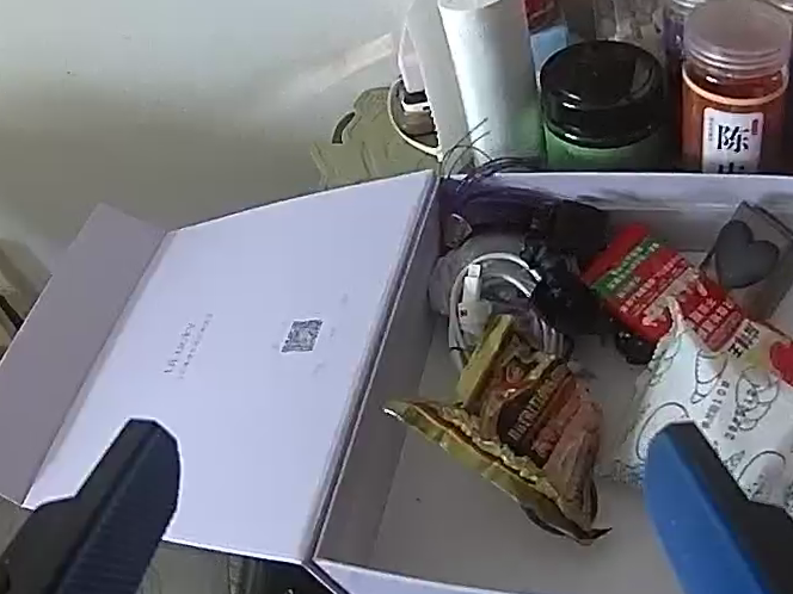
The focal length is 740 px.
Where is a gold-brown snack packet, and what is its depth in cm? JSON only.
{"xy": [528, 425], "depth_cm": 33.3}
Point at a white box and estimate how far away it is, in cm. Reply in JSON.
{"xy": [183, 328], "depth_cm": 48.3}
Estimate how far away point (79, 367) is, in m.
0.507
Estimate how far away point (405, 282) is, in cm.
42.0
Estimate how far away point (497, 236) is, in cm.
45.1
